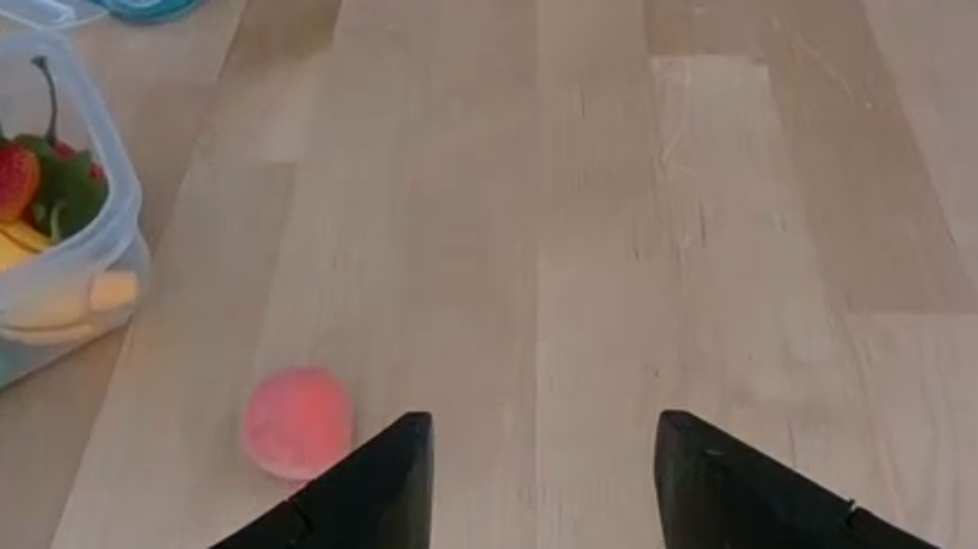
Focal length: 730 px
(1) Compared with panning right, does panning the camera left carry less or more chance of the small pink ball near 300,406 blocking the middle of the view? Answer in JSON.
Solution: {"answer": "more"}
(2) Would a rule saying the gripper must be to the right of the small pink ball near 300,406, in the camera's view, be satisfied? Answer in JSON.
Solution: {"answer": "yes"}
